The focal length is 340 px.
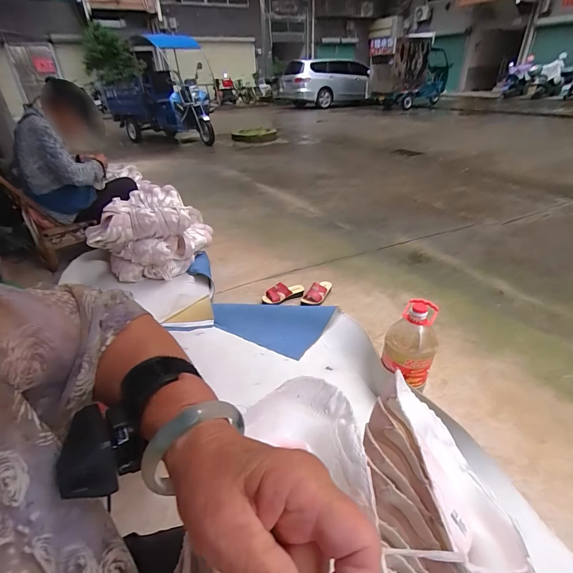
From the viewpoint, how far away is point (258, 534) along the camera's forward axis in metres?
0.143

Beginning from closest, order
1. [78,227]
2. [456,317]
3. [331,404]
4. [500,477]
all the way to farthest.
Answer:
[331,404] → [500,477] → [456,317] → [78,227]

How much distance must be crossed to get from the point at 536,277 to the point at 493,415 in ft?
4.056

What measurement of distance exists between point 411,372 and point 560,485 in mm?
451

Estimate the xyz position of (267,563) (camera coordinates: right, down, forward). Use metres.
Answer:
(-0.008, 0.114, 0.137)

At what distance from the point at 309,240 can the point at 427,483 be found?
1.972 meters

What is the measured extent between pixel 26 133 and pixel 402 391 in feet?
6.304

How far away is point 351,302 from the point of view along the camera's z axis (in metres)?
1.613

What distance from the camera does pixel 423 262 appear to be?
2.042 m

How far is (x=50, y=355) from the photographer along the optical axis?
225 mm

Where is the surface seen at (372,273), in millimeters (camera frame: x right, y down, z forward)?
(476, -71, 1887)

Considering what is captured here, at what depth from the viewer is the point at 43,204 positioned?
1.679 meters

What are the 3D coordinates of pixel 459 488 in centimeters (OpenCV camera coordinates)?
(20.4, 23.8, 39.4)

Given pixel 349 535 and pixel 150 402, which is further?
pixel 150 402

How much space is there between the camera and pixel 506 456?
96.3 cm

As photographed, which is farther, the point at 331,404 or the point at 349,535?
the point at 331,404

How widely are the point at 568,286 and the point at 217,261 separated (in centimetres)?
195.0

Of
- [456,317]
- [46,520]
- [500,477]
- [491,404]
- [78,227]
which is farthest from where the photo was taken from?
[78,227]

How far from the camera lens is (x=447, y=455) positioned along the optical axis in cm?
41.8

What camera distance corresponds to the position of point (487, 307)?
1.626 m

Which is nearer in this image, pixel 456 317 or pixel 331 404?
pixel 331 404

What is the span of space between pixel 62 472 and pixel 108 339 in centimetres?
10.2

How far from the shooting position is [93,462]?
0.191 m
